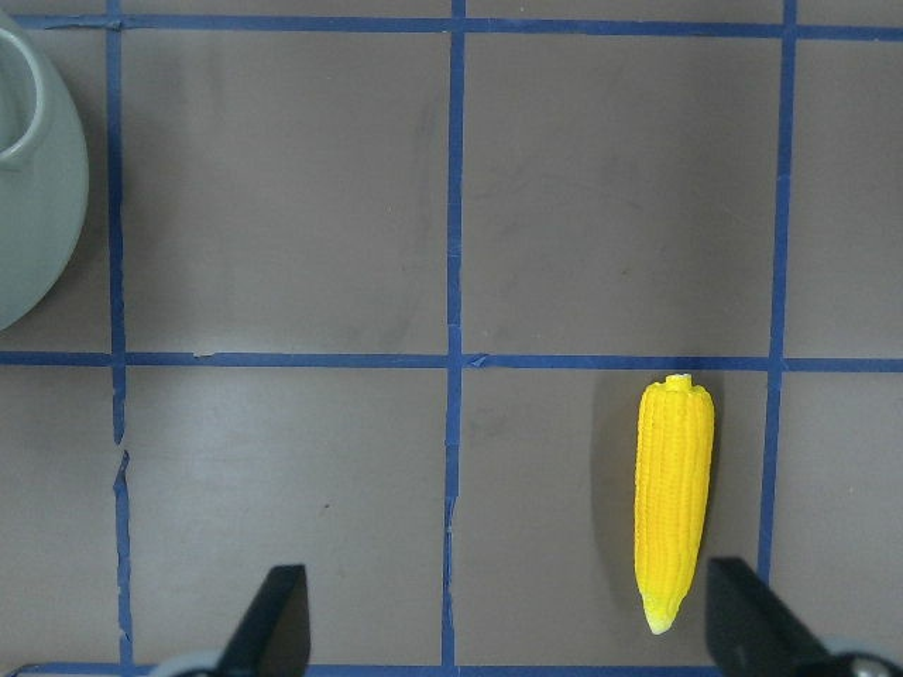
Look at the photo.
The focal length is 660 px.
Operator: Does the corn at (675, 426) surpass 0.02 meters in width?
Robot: Yes
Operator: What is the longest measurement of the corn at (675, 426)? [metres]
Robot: 0.187 meters
